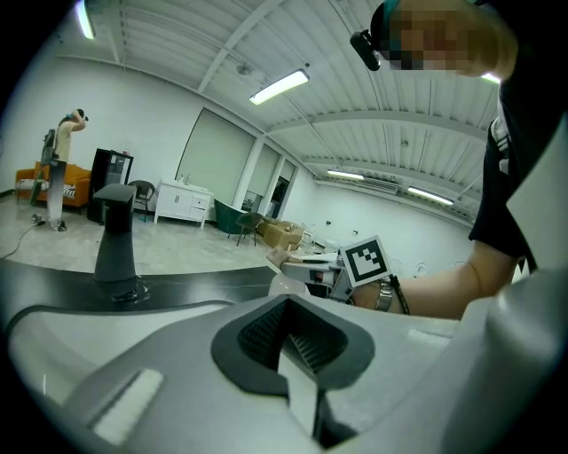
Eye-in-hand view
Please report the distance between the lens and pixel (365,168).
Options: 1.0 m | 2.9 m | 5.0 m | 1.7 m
2.9 m
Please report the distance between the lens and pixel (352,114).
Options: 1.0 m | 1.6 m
1.6 m
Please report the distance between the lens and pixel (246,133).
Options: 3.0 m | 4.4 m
3.0 m
